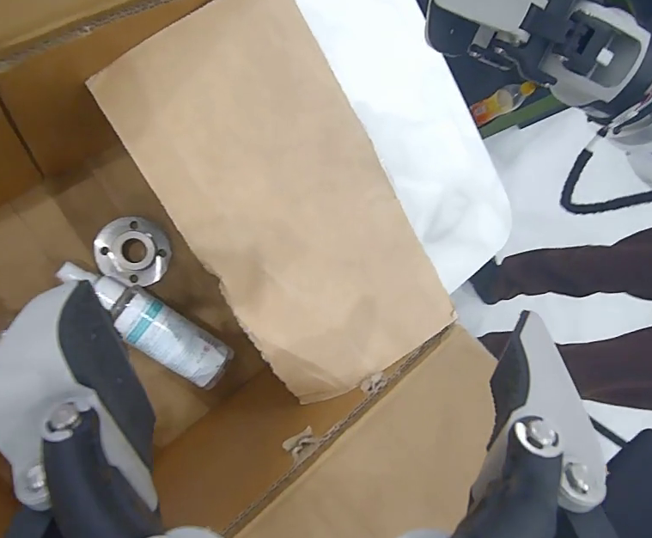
(1) Is pixel (x=332, y=21) more remote from the camera than the can at (x=168, y=330)?
Solution: yes
(2) Is pixel (x=9, y=401) more remote from the camera than the flange at (x=132, y=253)?
Solution: no
(3) Is pixel (x=599, y=234) more remote from the camera than pixel (x=104, y=426)?
Solution: yes
